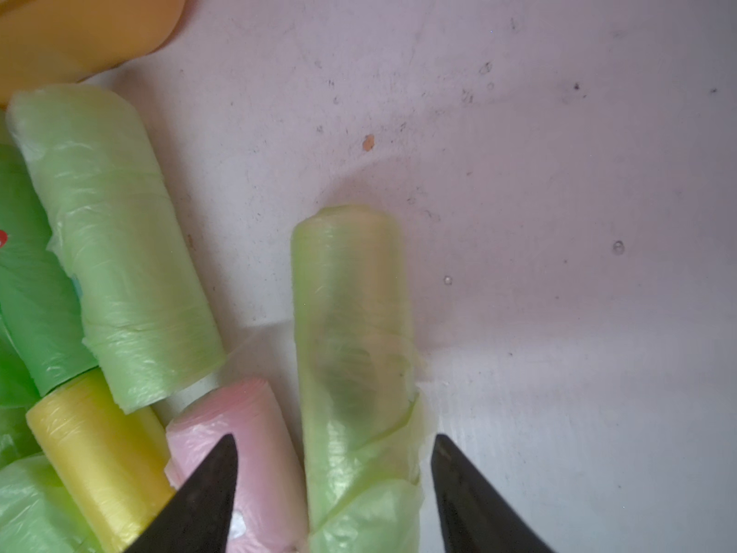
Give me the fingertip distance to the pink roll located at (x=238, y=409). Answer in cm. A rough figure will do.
6 cm.
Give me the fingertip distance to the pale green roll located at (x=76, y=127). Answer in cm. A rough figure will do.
16 cm.
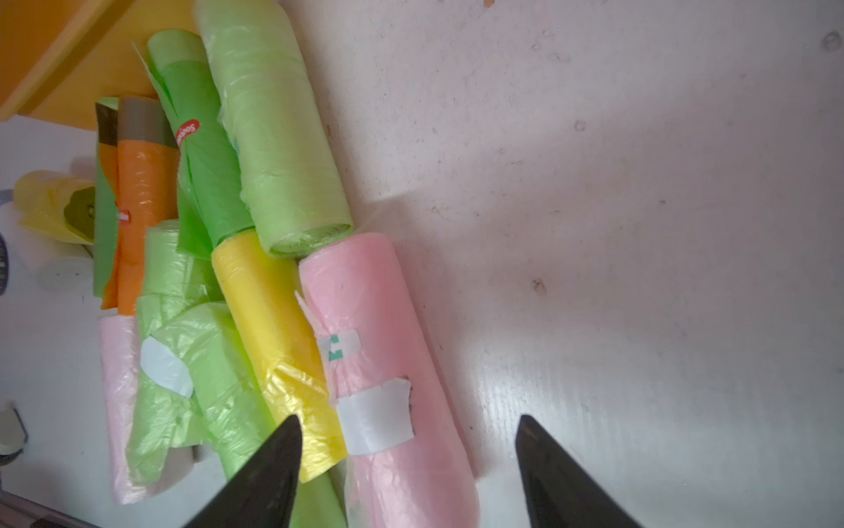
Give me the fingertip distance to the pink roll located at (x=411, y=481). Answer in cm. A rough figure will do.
5 cm.
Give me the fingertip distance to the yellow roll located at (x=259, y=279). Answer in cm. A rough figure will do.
12 cm.
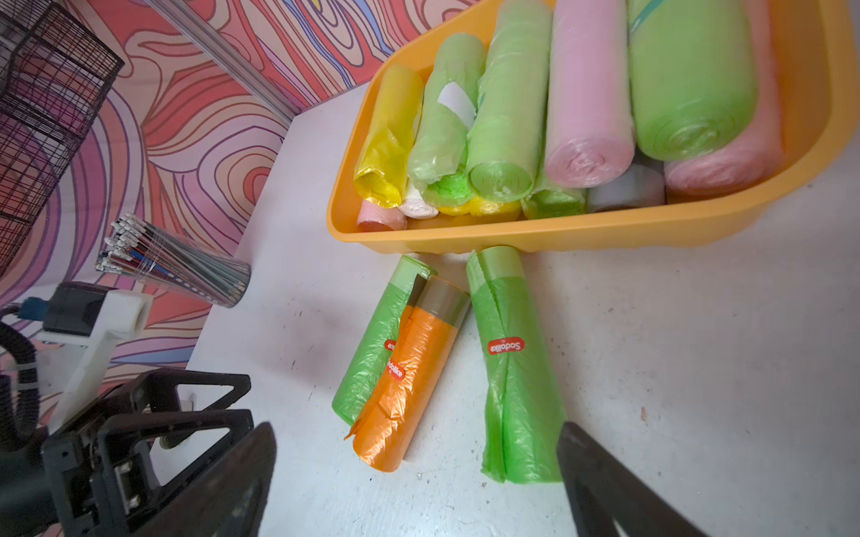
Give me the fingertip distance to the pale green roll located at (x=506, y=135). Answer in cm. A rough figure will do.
18 cm.
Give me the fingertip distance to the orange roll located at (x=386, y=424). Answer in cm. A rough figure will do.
16 cm.
